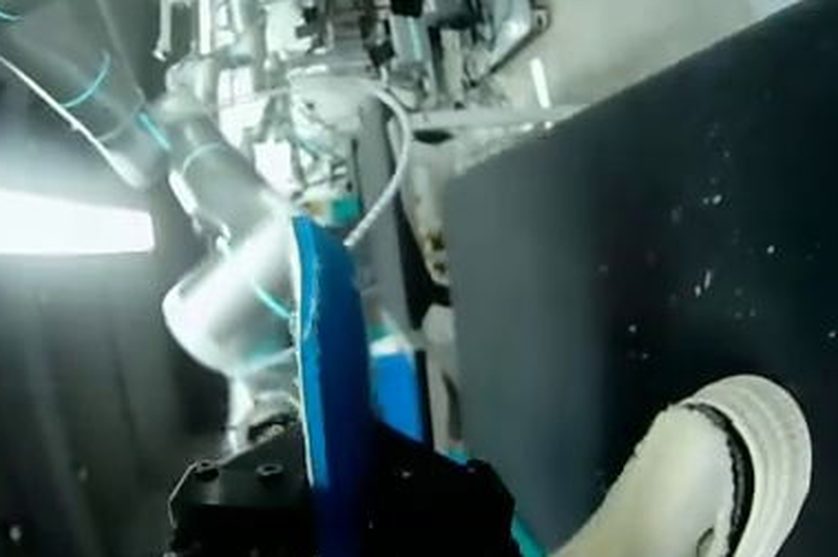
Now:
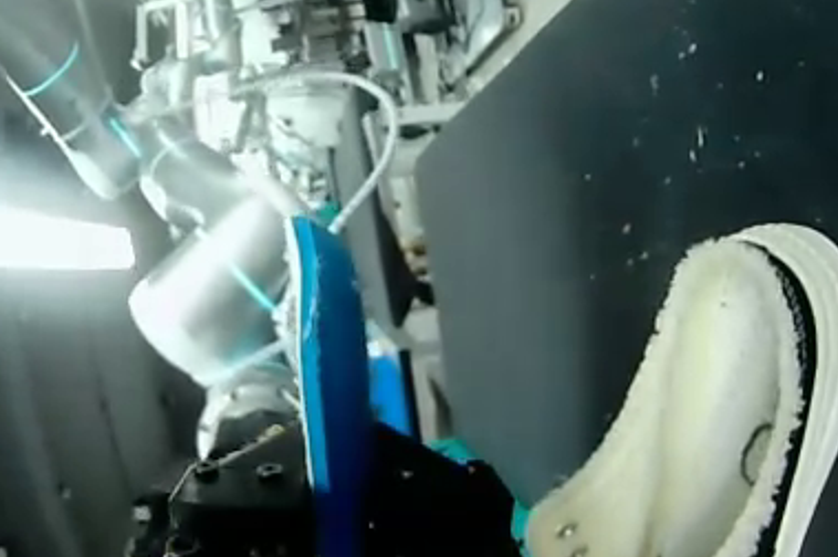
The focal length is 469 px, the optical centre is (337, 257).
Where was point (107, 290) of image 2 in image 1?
[127, 273]
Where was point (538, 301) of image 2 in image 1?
[549, 357]
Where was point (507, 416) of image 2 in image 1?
[515, 446]
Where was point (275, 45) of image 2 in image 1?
[299, 32]
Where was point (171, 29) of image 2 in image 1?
[194, 17]
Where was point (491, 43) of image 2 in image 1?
[518, 43]
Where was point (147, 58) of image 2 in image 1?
[170, 49]
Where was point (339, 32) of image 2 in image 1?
[364, 18]
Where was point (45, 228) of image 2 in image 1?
[67, 214]
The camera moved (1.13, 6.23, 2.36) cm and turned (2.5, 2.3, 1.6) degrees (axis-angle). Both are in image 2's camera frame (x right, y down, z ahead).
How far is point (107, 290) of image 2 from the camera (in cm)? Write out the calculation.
Match in image 1: (127, 273)
Lens distortion: too large to triangulate
Depth ~ 394.8 cm
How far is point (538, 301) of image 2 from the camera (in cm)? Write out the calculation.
Match in image 1: (549, 357)
Lens distortion: too large to triangulate
Depth ~ 34.8 cm
